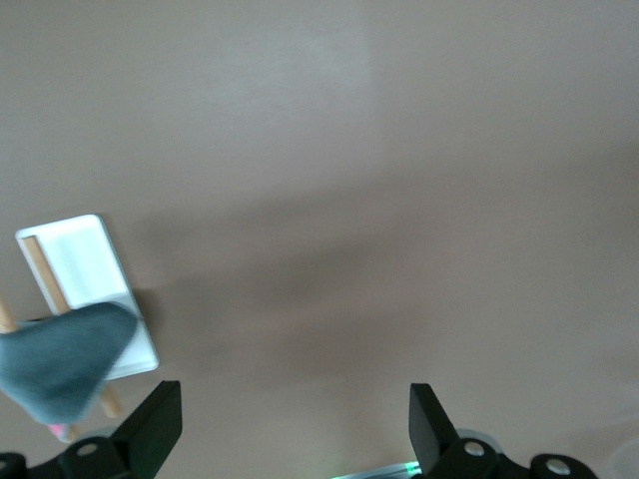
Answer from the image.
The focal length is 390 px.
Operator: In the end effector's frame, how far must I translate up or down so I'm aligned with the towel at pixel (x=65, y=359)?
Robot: down: 8.8 cm
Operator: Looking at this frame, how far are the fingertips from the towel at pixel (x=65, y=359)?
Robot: approximately 38.1 cm
